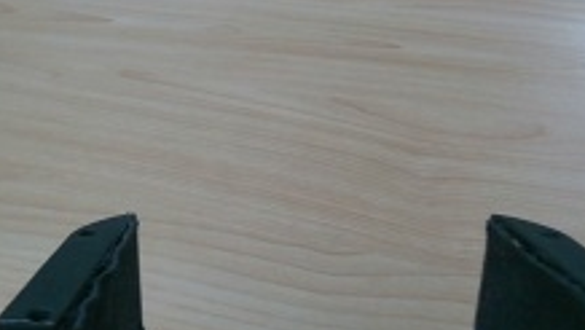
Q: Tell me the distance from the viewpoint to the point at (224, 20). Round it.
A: 36 cm.
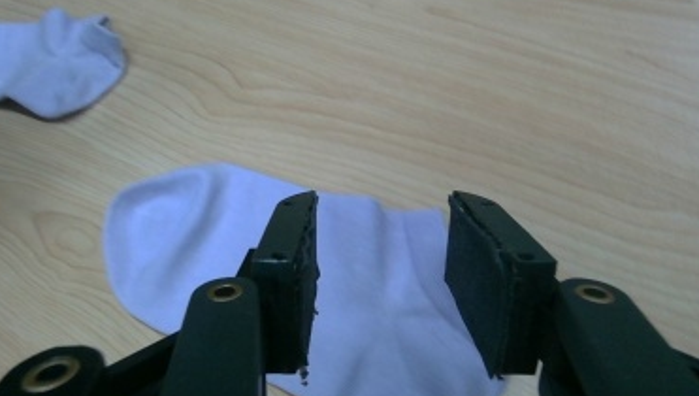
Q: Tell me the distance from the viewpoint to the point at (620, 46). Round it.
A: 22 cm.
